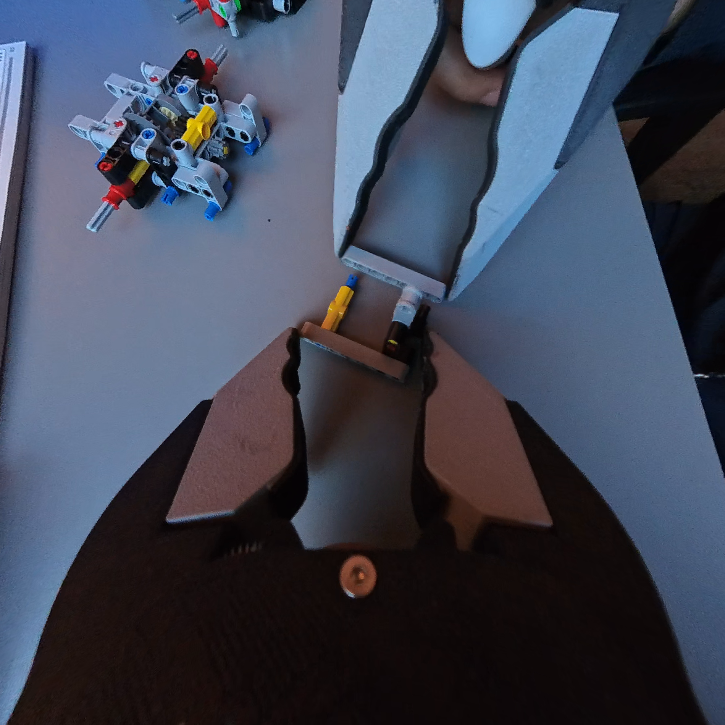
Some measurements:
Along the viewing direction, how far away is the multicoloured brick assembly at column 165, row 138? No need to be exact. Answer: About 6in
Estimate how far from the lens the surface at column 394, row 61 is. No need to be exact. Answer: About 4in
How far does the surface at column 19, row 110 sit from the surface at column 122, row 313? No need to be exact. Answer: About 6in
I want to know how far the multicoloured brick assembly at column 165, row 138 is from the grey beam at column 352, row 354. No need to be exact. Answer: About 6in
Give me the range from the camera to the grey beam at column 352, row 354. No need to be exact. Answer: About 6in
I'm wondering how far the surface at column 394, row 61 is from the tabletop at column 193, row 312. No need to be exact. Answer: About 5in
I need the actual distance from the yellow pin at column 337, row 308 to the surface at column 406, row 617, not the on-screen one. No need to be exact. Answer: About 5in
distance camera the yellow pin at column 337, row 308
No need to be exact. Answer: About 6in
